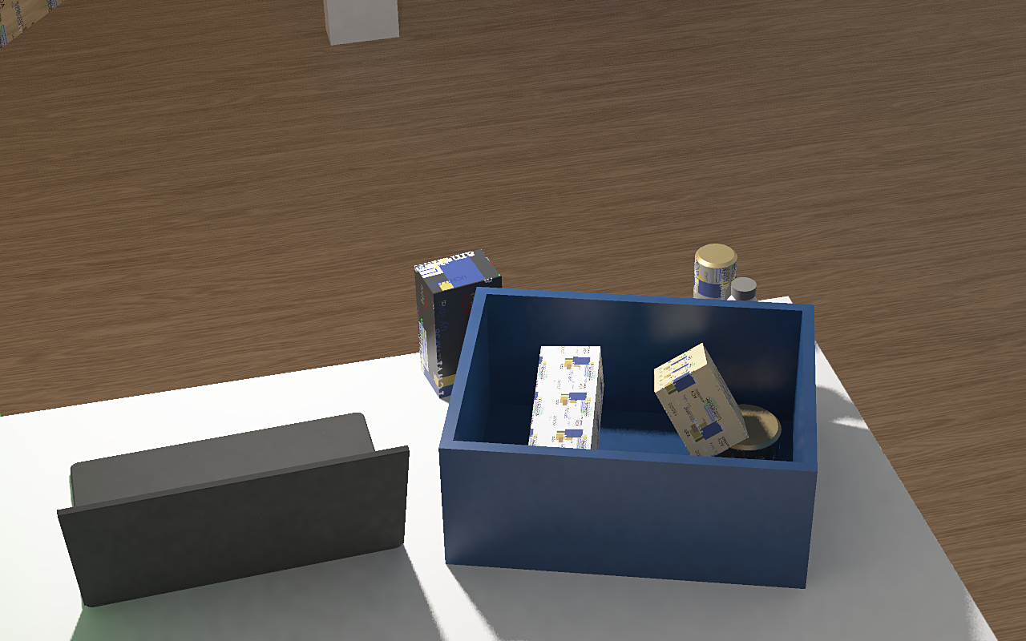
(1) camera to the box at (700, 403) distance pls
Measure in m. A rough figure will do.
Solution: About 2.0 meters from the camera.
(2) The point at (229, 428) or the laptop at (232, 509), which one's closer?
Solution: The laptop at (232, 509), by the look of it.
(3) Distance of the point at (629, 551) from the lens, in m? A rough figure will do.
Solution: About 2.0 meters from the camera.
